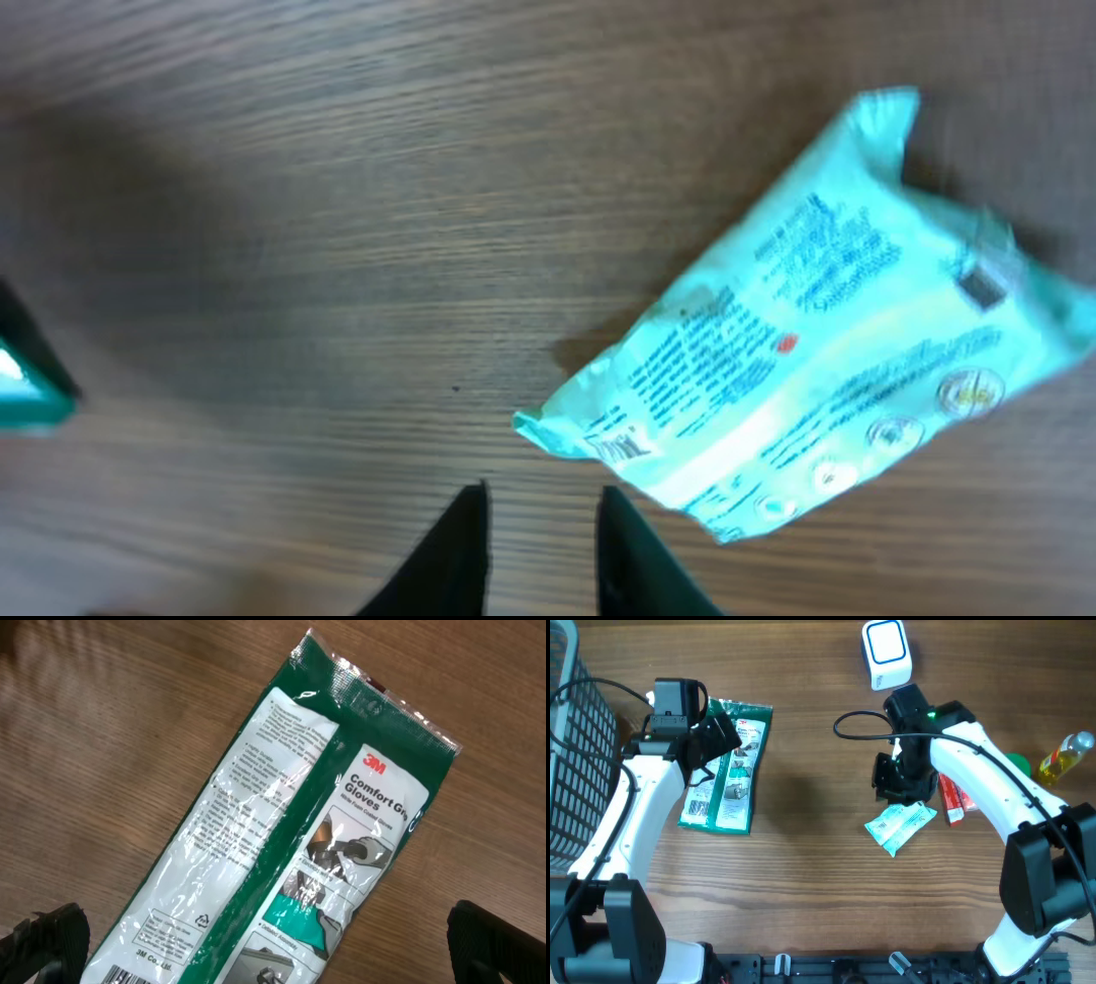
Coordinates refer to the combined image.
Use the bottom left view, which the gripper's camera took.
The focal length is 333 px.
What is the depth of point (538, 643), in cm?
26.7
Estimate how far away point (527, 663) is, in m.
0.263
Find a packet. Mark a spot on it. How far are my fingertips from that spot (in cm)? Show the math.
Where the fingertips would meet: pixel (273, 922), depth ≈ 9.5 cm
Packet: pixel (285, 855), depth ≈ 21.4 cm
Ahead = object depth − fingertip depth = 21.4 − 9.5 = 11.9 cm
Right of the fingertips ≈ 0.7 cm
Down from the fingertips ≈ -0.1 cm
Straight-line distance = √(ahead² + right² + down²) = √(11.9² + 0.7² + (-0.1)²) = 11.9 cm
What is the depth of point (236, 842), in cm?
20.8
